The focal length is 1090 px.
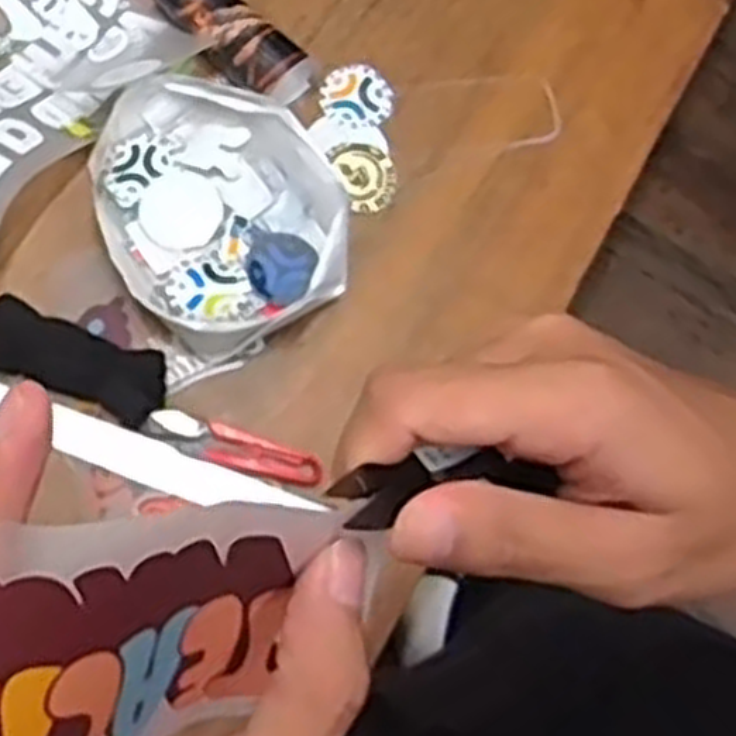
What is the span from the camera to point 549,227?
829 millimetres

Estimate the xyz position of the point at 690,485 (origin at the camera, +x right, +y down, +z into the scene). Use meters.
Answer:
(0.073, 0.025, 0.270)

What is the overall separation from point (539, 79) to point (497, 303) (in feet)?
0.619

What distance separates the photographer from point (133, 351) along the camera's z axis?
749 millimetres

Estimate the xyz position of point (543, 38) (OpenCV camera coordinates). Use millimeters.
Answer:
(141, -262, 862)

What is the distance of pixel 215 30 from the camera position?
0.776 metres

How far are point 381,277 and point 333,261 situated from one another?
0.052 meters

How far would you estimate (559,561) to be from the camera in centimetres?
26.4

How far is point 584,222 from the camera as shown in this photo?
2.761 ft

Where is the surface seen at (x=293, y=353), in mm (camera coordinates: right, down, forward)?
(-53, -11, 778)

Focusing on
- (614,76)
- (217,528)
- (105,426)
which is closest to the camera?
(217,528)

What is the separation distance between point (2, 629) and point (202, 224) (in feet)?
1.946

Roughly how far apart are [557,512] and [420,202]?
572mm

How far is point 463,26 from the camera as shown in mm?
853

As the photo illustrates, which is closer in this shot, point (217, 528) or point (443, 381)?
point (217, 528)

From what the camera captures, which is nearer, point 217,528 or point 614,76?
point 217,528

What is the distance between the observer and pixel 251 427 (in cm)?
75.4

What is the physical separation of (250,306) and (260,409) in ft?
0.231

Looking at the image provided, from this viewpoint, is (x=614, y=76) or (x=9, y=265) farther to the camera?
(x=614, y=76)

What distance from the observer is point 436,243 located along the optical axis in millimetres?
813

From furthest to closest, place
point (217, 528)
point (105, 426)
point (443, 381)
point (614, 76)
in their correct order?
point (614, 76) → point (105, 426) → point (443, 381) → point (217, 528)

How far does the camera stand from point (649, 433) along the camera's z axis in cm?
26.7

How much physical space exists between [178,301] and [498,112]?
291mm
